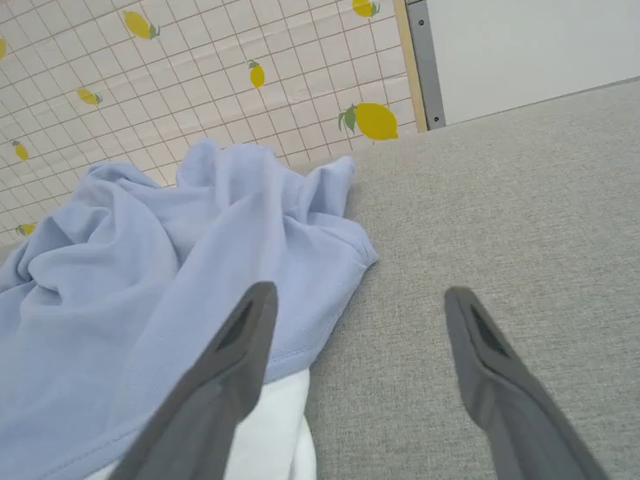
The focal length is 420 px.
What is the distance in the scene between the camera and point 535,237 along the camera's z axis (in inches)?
9.00

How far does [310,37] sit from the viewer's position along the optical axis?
31.45 inches

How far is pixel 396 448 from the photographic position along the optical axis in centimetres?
15.3

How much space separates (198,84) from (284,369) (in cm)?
81.1

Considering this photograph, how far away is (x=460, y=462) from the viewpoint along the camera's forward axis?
0.142m

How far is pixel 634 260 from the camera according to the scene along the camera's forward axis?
0.198m

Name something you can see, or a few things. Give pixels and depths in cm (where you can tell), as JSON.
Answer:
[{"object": "plain white wall", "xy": [612, 10], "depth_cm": 86.5}, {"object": "garment", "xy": [120, 335]}, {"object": "white panel", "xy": [281, 474], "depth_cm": 15.1}, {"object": "gridded lemon-print screen", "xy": [181, 78], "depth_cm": 86.9}]

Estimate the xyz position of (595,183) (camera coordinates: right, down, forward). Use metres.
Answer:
(0.173, -0.035, 0.254)

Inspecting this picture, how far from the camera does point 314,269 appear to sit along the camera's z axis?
0.226m

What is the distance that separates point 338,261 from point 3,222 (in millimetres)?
1229

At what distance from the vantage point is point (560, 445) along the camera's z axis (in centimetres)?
6.4

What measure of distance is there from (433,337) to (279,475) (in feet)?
0.291

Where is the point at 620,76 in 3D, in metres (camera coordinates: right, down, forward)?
(0.688, -0.374, 0.927)

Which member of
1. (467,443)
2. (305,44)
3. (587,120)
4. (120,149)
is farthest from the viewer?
(120,149)

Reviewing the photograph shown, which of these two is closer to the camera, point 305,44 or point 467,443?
point 467,443

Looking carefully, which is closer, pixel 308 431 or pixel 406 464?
pixel 406 464

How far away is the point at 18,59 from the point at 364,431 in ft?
3.419

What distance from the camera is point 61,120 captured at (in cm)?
94.3
